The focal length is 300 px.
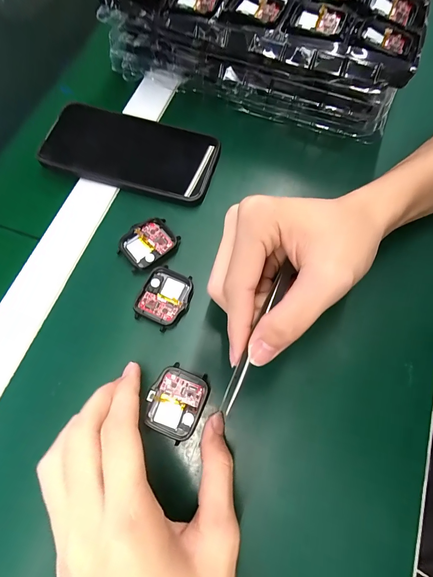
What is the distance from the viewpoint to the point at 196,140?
0.948ft

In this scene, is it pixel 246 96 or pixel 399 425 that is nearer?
pixel 399 425

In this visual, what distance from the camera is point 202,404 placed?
0.214 m

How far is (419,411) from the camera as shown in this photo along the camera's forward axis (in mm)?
225

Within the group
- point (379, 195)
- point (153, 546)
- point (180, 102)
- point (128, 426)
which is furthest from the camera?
point (180, 102)

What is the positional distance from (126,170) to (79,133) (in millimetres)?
59

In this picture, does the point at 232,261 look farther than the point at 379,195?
No

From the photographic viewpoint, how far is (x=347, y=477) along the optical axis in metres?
0.218

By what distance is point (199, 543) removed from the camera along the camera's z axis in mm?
155

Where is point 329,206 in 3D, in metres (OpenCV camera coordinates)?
(0.072, -0.052, 0.193)

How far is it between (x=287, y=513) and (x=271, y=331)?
5.31 inches

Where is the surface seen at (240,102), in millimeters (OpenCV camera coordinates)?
(25, -189, 308)

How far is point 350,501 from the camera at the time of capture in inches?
8.26

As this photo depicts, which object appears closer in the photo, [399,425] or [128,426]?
[128,426]

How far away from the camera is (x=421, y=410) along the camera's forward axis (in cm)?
22.4

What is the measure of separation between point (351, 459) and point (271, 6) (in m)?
0.377

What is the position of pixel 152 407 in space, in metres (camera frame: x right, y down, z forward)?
(-0.046, 0.084, 0.214)

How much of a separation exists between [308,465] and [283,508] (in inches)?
1.36

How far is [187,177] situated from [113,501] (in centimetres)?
24.6

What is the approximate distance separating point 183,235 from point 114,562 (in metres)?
0.219

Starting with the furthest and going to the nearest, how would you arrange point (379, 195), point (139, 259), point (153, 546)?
point (139, 259), point (379, 195), point (153, 546)

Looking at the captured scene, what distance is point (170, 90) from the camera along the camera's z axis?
1.081 ft

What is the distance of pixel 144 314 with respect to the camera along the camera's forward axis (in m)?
0.235
